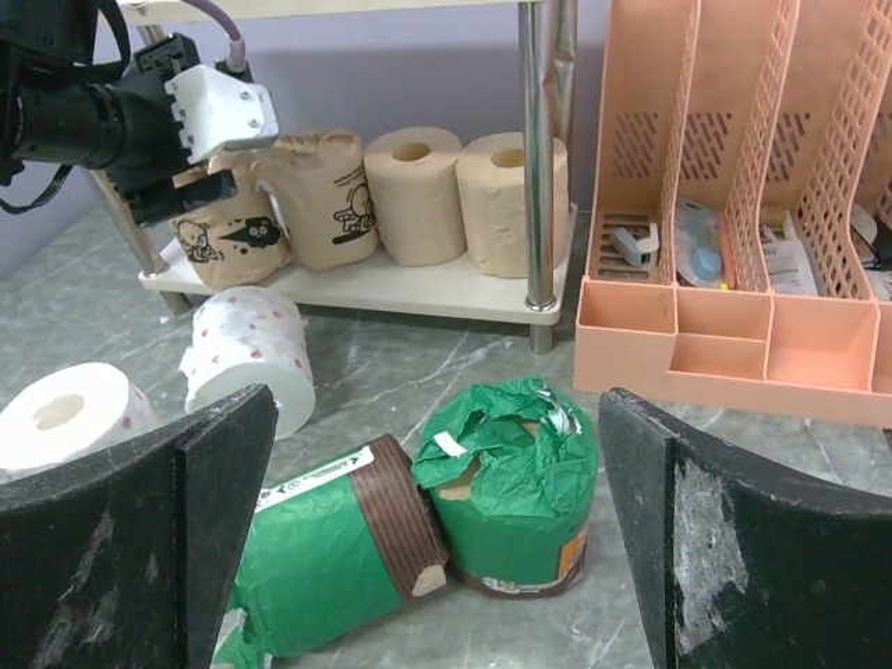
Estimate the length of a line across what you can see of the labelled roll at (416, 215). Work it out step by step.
Real span ≈ 14.8 cm
Opposite edges: (411, 129), (419, 265)
Apparent span = √((419 - 411)² + (265 - 129)²) = 136 px
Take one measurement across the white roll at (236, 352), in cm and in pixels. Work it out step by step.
Real span ≈ 11.7 cm
Opposite edges: (193, 340), (311, 375)
Apparent span = √((311 - 193)² + (375 - 340)²) = 123 px
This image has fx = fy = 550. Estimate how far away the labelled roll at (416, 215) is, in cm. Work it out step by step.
Depth = focal length · real span / apparent span = 550 · 14.8 / 136 = 59.9 cm
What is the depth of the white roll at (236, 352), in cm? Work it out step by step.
Depth = focal length · real span / apparent span = 550 · 11.7 / 123 = 52.3 cm
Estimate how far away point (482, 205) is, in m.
0.511
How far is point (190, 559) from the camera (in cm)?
9.9
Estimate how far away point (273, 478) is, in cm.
50.4
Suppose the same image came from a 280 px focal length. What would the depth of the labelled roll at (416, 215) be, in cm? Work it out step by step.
Depth = focal length · real span / apparent span = 280 · 14.8 / 136 = 30.5 cm
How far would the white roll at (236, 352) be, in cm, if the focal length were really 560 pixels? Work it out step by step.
Depth = focal length · real span / apparent span = 560 · 11.7 / 123 = 53.3 cm
